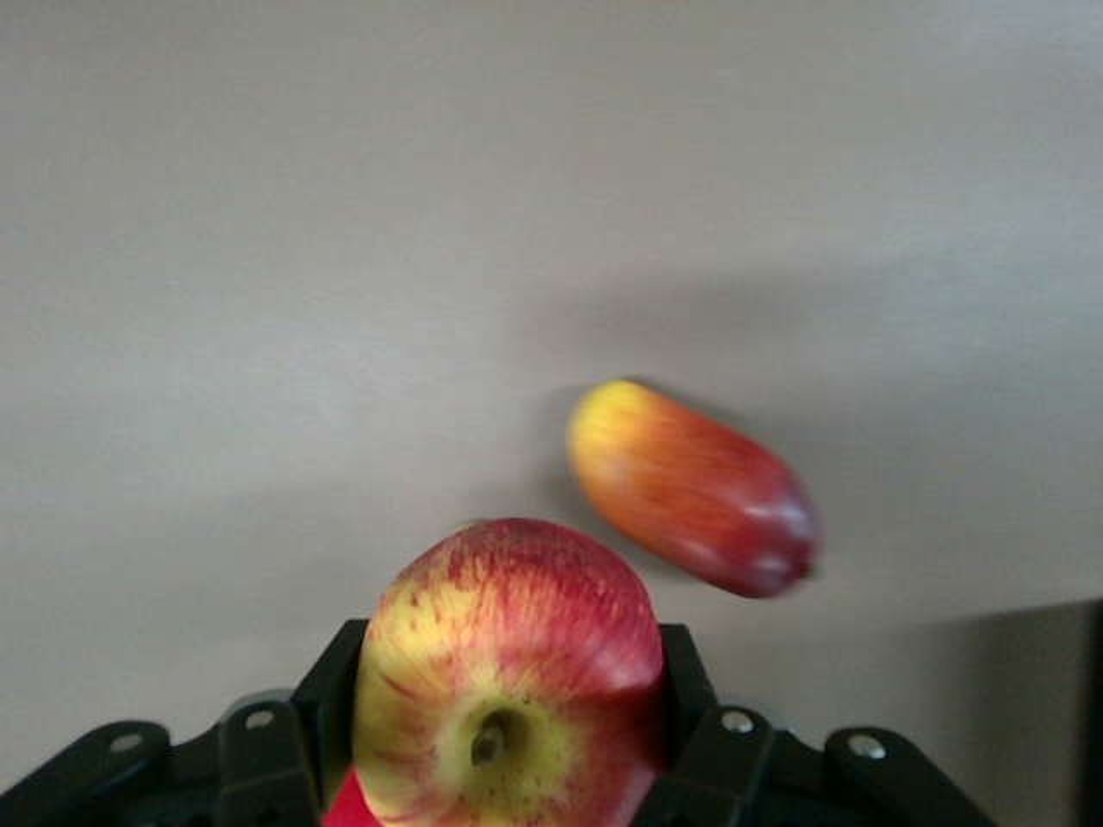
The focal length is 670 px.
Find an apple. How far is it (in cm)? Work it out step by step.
Position in the image: (507, 710)
Opposite edges: (357, 672), (662, 672)
Span in the image = 662 − 357 = 305 px
Real span ≈ 6.1 cm
Distance from the camera = focal length × real span / span in the image = 670 × 6.1 / 305 = 13.4 cm
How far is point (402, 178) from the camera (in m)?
0.309
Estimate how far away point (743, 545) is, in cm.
26.8
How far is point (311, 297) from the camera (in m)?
0.315
